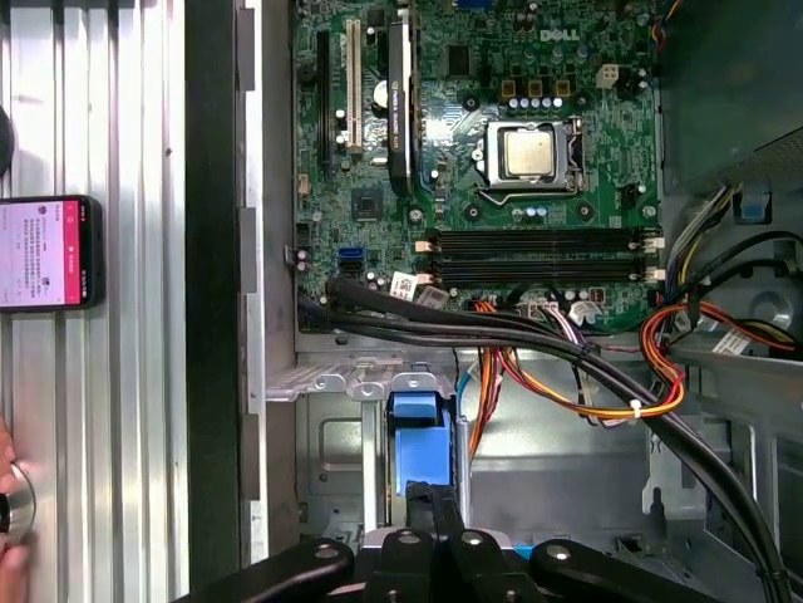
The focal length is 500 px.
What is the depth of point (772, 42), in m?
0.239
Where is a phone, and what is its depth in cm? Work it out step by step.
Location: (44, 251)
Endpoints: (53, 196), (53, 310)
Span in the image = 310 - 196 = 114 px
True span: about 8.0 cm
Distance = focal length * true span / span in the image = 500 * 8.0 / 114 = 35.1 cm
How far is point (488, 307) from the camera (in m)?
0.303
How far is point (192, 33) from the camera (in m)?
0.180
